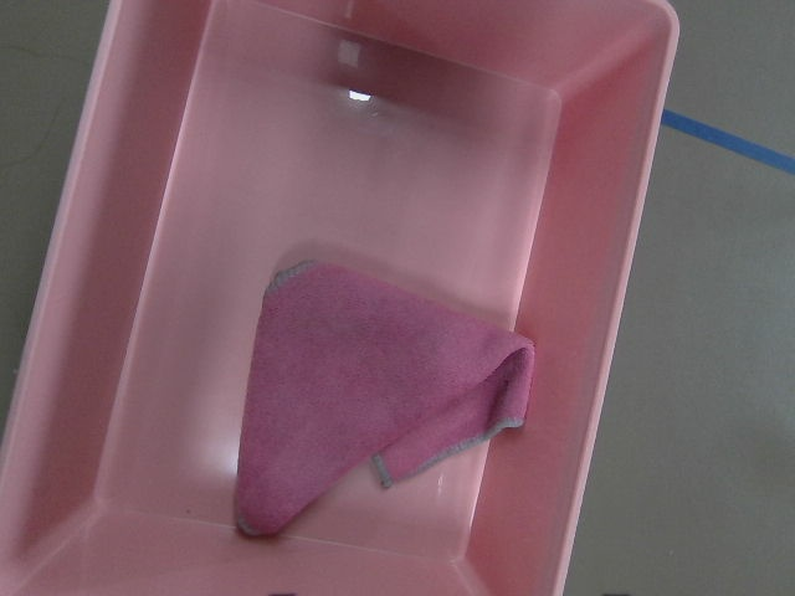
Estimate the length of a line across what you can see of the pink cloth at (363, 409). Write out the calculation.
Real size ≈ 14.7 cm
Edges: (247, 393), (501, 429)
Size in the image = √((501 - 247)² + (429 - 393)²) = 257 px
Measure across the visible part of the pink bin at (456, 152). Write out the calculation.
Real size ≈ 25.2 cm
Edges: (39, 297), (622, 297)
Size in the image = 622 - 39 = 583 px
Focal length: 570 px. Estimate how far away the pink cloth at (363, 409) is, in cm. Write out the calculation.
Depth = focal length × real size / size in the image = 570 × 14.7 / 257 = 32.6 cm
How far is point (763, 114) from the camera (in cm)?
39.2
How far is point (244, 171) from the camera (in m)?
0.338
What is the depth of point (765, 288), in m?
0.393
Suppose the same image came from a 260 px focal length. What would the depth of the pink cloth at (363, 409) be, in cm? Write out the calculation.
Depth = focal length × real size / size in the image = 260 × 14.7 / 257 = 14.9 cm
